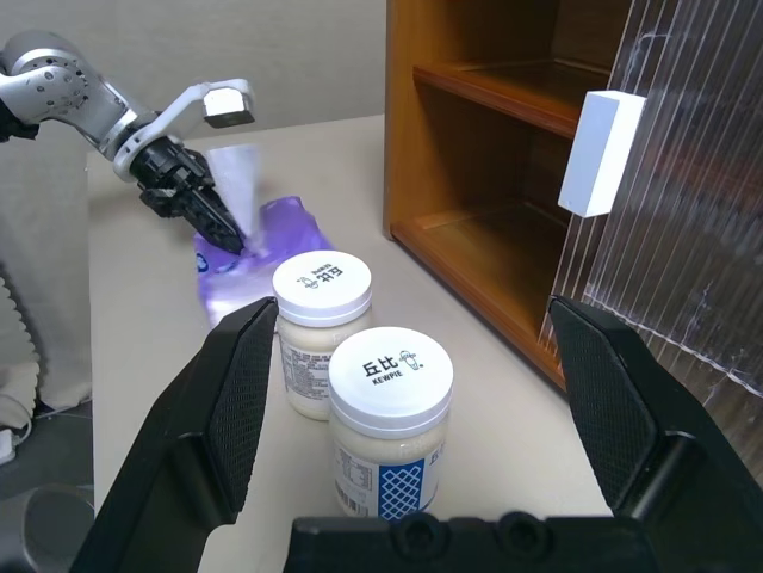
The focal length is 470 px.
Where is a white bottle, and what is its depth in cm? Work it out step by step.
Pixel: (390, 375)
Endpoints: (329, 423), (446, 423)
Apparent size = 446 - 329 = 117 px
Physical size ≈ 5.2 cm
Distance = focal length × physical size / apparent size = 470 × 5.2 / 117 = 20.9 cm
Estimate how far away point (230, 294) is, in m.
0.36
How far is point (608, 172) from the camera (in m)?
0.22
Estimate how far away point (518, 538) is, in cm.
6.1
